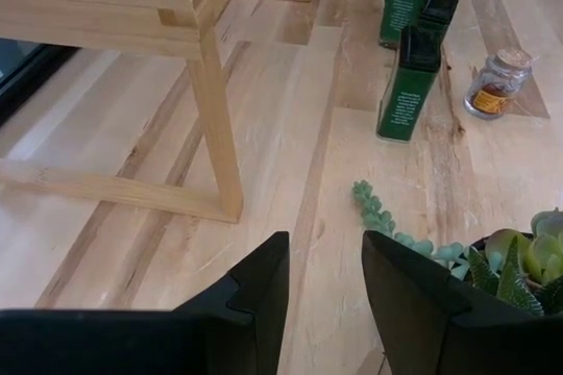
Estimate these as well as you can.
the small cork-topped jar real width = 1.5 inches
Euclidean the small cork-topped jar at (x=505, y=74)–the black lid at (x=421, y=41) = 3.7 inches
